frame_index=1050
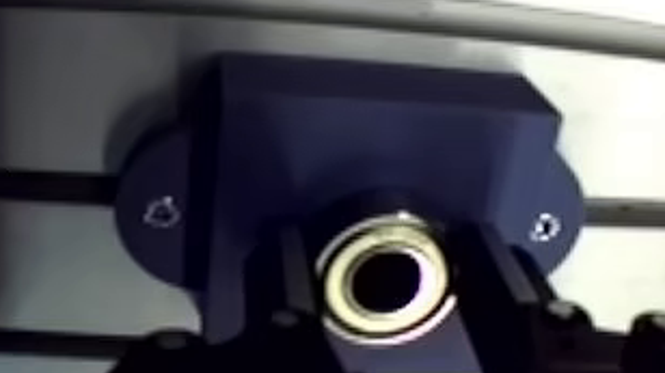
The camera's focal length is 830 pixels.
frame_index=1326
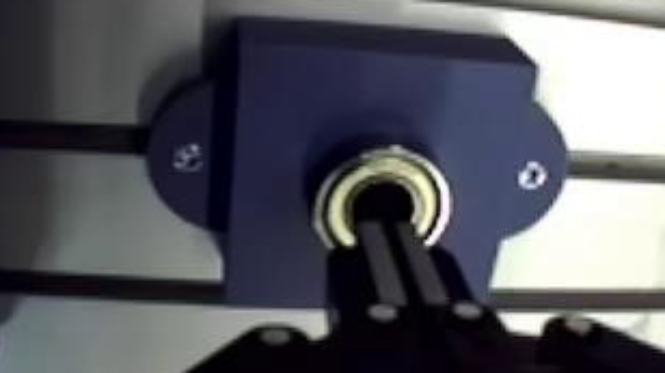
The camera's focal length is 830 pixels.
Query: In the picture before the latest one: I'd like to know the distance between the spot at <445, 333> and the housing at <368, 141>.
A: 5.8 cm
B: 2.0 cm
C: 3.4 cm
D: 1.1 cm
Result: A: 5.8 cm
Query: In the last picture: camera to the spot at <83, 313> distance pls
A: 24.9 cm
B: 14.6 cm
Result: A: 24.9 cm
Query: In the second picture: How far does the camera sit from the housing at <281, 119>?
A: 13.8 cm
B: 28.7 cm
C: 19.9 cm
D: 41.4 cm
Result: C: 19.9 cm
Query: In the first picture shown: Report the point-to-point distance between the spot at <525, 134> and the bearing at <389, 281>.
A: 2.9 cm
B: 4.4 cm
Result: B: 4.4 cm
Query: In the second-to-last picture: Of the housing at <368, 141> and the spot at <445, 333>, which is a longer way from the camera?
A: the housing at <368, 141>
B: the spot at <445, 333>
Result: B: the spot at <445, 333>
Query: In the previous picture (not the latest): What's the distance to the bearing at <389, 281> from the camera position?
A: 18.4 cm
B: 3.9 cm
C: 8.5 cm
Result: A: 18.4 cm
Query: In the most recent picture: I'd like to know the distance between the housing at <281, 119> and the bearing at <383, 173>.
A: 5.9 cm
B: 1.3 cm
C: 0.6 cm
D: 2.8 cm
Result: D: 2.8 cm
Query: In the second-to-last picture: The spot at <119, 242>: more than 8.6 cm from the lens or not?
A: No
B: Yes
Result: B: Yes
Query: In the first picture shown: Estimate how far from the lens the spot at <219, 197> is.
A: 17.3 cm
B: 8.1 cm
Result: A: 17.3 cm
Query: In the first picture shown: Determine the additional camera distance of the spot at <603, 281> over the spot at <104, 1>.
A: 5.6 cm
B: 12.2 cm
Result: A: 5.6 cm
